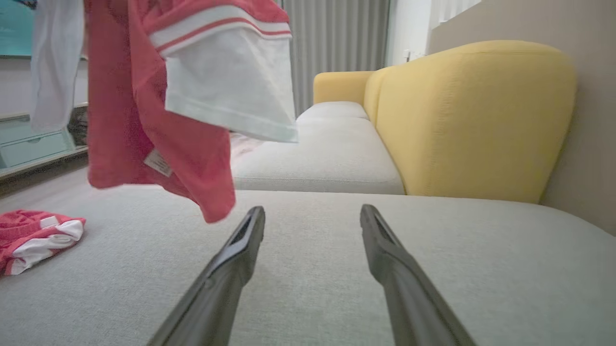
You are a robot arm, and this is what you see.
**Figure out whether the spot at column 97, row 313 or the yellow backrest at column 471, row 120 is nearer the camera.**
the spot at column 97, row 313

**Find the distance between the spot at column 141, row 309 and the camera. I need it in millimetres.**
about 252 millimetres

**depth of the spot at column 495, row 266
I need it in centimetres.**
about 28.8 centimetres

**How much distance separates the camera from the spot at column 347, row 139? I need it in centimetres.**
about 97.5 centimetres

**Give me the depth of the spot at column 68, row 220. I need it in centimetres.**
about 37.5 centimetres

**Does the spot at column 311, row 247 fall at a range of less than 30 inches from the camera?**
yep

